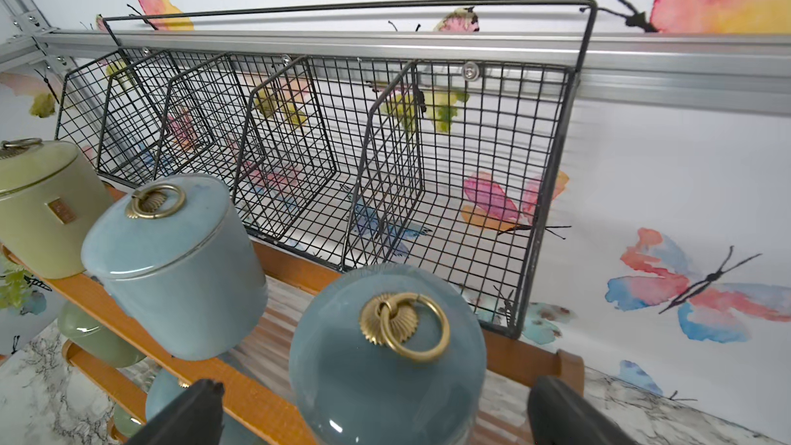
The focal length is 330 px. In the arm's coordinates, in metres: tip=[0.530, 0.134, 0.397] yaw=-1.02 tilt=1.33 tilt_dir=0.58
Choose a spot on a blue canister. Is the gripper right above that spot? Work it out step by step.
Blue canister: pixel (404, 368)
Spot straight below the gripper: (389, 425)
Gap right in the picture ~ 0.006 m
Gap up in the picture ~ 0.014 m
Picture right, in the arm's axes = (cos(yaw), sin(yaw)) = (cos(-1.02), sin(-1.02)) = (0.523, -0.852)
Picture up, in the arm's axes = (-sin(yaw), cos(yaw)) = (0.852, 0.523)
Move = gap right * picture right + gap up * picture up = 0.006 * (0.523, -0.852) + 0.014 * (0.852, 0.523) = (0.015, 0.002) m
New position = tip + move = (0.530, 0.134) + (0.015, 0.002) = (0.545, 0.136) m
Distance to move = sqrt(0.015**2 + 0.002**2) = 0.015 m
Lined up (within 0.02 m)? 0.015 < 0.02, so yes
